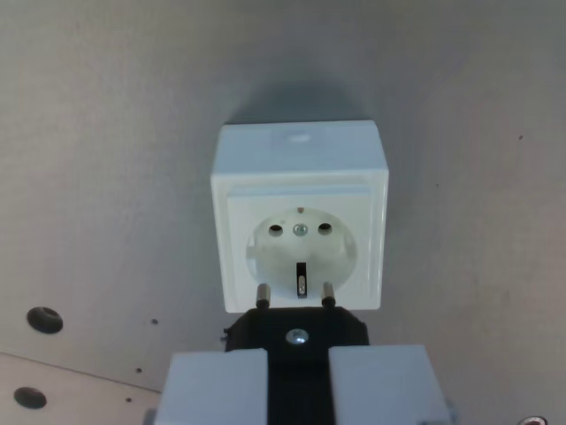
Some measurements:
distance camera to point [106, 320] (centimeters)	27
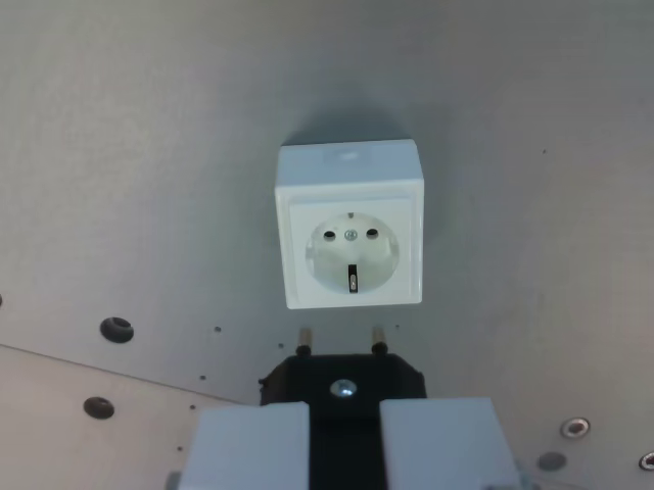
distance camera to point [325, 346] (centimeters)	34
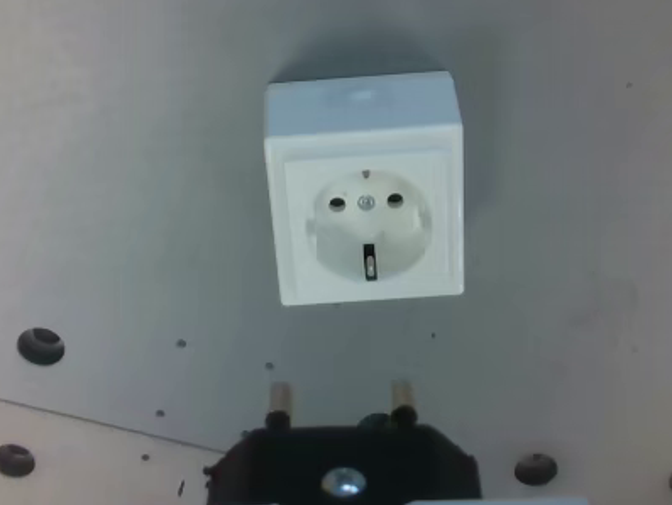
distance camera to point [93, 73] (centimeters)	35
